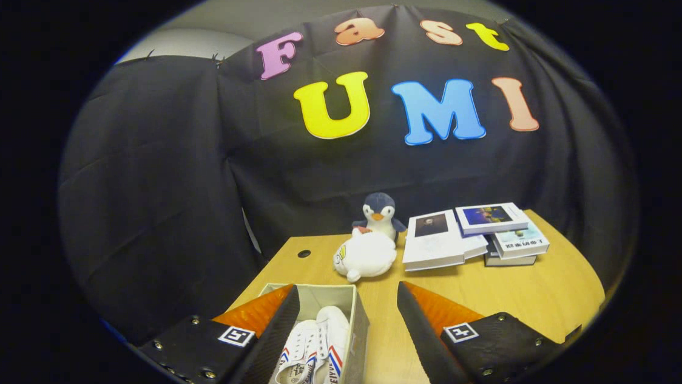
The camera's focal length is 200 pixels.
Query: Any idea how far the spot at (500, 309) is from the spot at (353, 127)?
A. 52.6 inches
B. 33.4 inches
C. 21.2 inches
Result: B.
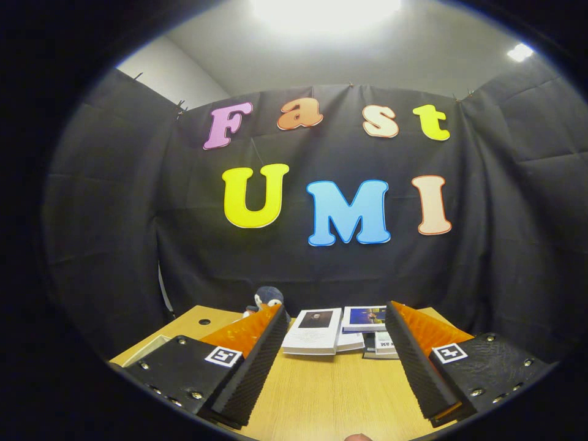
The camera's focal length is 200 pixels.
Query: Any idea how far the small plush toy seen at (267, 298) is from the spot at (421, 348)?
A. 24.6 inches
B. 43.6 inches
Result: A.
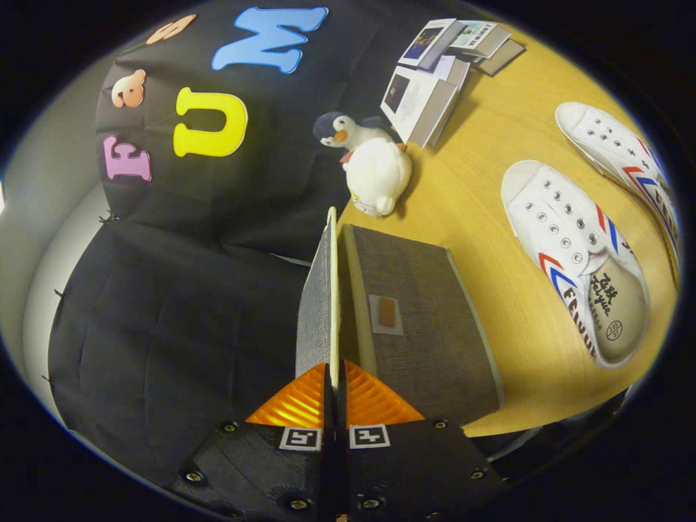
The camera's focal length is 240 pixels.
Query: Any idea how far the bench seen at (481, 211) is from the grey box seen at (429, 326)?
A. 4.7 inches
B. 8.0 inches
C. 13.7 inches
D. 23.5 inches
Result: B.
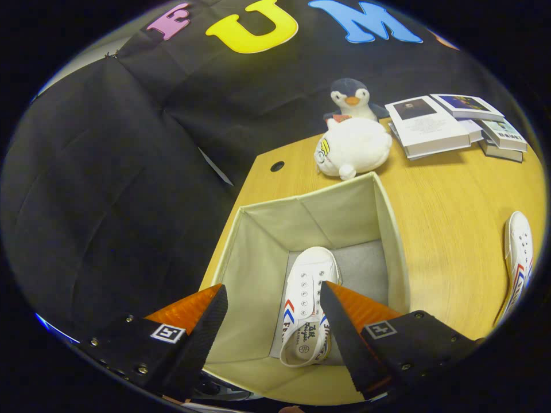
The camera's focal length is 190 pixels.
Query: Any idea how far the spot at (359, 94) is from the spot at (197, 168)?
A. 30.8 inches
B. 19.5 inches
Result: A.
